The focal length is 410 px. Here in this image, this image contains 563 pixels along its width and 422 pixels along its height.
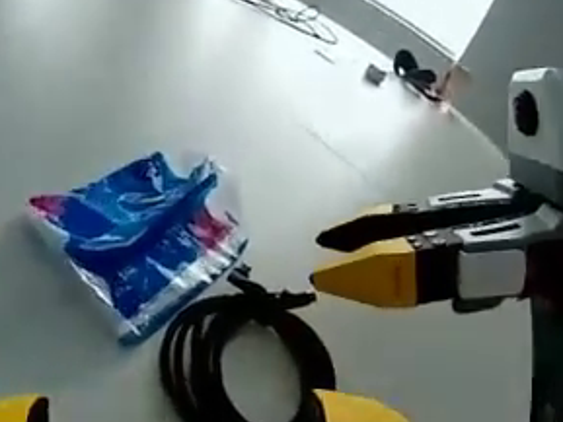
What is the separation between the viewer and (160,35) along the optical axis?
559 mm

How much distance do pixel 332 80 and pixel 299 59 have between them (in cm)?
8.1

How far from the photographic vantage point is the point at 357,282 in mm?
172

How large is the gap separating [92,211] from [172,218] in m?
0.05

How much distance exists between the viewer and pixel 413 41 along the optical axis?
190.1 cm

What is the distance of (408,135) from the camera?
790 mm

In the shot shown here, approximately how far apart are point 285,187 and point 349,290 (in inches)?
9.22

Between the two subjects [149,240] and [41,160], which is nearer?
[149,240]

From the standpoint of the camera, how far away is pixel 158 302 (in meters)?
0.23

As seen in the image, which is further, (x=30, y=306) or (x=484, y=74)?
(x=484, y=74)

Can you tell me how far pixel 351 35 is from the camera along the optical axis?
4.948 feet

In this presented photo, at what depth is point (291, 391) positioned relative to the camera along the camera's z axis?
23.7cm

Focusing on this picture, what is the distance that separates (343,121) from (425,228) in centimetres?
44.6

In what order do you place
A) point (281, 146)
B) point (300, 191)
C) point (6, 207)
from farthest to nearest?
point (281, 146)
point (300, 191)
point (6, 207)

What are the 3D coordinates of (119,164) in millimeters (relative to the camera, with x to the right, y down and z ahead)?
(-126, -38, 305)

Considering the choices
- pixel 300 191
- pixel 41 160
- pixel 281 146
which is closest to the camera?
pixel 41 160

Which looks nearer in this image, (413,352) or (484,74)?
(413,352)

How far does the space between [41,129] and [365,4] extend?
2039mm

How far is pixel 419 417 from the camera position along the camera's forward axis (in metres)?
0.28

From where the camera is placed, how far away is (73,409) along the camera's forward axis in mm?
161

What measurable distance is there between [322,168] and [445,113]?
0.97 metres

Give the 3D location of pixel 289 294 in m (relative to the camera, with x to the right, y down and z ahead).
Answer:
(0.006, 0.054, 0.266)

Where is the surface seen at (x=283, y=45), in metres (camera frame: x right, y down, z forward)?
(0.018, -0.354, 0.840)
